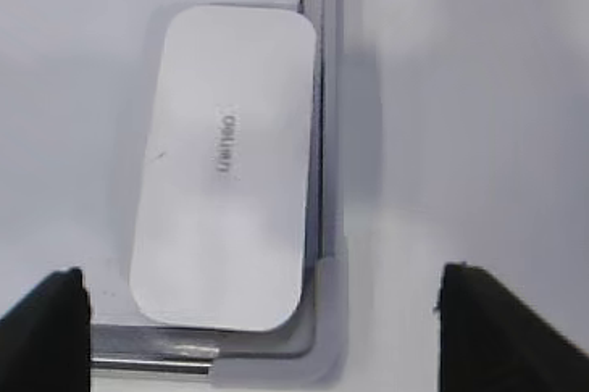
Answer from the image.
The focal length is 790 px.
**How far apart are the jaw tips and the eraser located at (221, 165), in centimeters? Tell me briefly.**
My estimate: 17.1 centimeters.

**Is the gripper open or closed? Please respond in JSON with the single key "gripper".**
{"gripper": "open"}

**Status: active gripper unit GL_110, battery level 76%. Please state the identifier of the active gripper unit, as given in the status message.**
GL_110

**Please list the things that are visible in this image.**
White rounded object, grey-framed board, two dark gripper fingers

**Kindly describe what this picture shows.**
A white, rounded rectangular object with small printed lettering rests at the corner of a grey-framed board on a pale surface, with dark gripper fingers visible at the lower edges.

